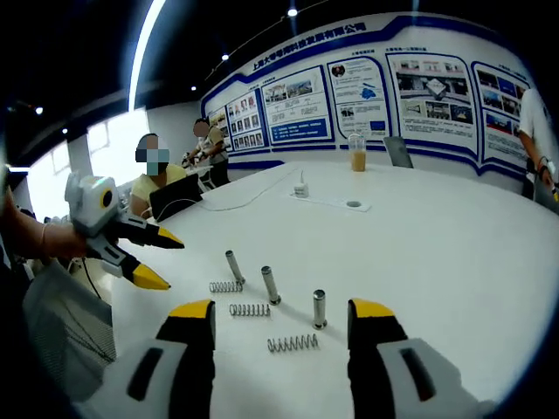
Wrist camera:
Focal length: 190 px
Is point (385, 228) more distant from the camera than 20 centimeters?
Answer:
yes
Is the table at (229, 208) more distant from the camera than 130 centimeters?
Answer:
no
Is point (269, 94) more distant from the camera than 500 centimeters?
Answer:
no
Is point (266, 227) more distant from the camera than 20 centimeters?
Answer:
yes
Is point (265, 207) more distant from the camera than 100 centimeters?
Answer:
no
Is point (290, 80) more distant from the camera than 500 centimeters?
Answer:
no
